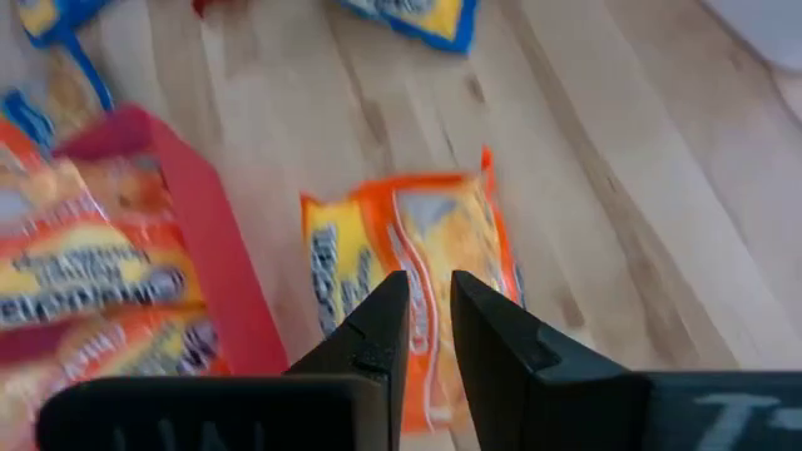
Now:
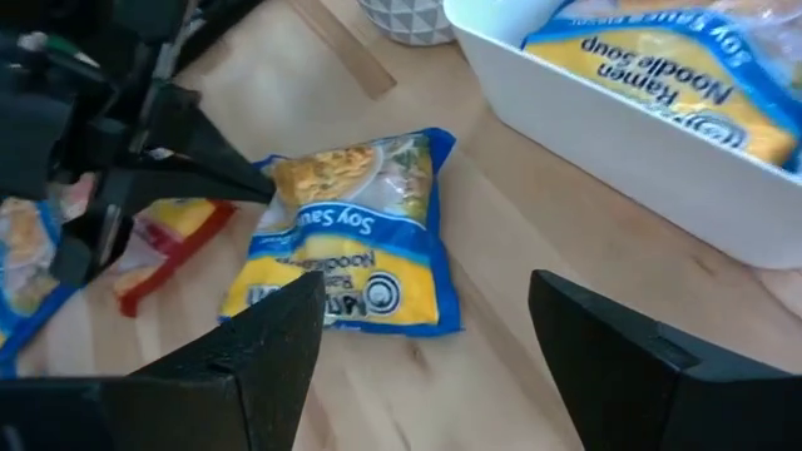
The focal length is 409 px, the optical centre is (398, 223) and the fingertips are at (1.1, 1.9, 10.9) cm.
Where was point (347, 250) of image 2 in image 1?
out of view
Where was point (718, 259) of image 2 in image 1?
[747, 58]
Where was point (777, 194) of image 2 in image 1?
out of view
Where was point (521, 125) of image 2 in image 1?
out of view
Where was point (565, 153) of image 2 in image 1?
out of view
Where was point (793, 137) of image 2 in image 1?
out of view
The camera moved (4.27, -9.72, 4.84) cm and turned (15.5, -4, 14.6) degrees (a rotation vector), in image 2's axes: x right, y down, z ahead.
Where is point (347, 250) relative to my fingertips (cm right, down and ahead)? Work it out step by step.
Match in image 1: out of view, so can't triangulate
Estimated depth ≈ 21.5 cm
Right of the camera = (x − centre x) × depth ÷ focal length = (347 − 398) × 21.5 ÷ 409 = -2.7 cm
Down from the camera = (y − centre y) × depth ÷ focal length = (250 − 223) × 21.5 ÷ 409 = 1.4 cm
Offset = (right, down, depth) − fingertips = (-2.7, 1.4, 21.5) − (1.1, 1.9, 10.9) = (-3.8, -0.5, 10.6) cm
Between the fingers? no
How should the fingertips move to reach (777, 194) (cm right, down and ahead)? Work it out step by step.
Match in image 1: out of view, so can't triangulate
Estimated depth ≈ 12.8 cm
Right of the camera ≈ 12.1 cm
Down from the camera ≈ -0.9 cm
Offset = (right, down, depth) − fingertips = (12.1, -0.9, 12.8) − (1.1, 1.9, 10.9) = (11.0, -2.8, 1.9) cm
Between the fingers? no
